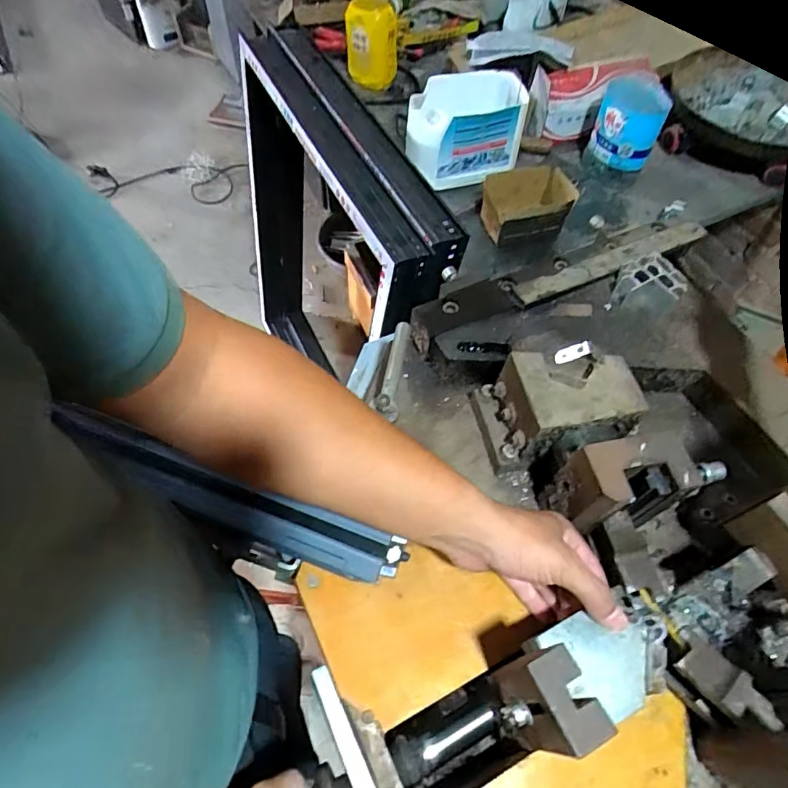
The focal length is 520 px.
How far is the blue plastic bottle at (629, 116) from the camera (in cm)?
94.0
